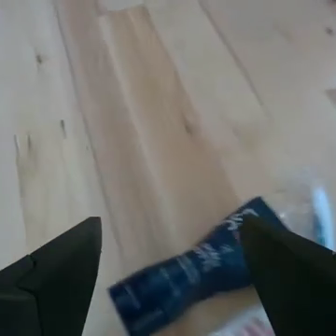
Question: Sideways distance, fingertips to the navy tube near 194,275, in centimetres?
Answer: right 1.2 centimetres

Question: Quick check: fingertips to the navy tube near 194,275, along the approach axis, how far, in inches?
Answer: about 0.8 inches

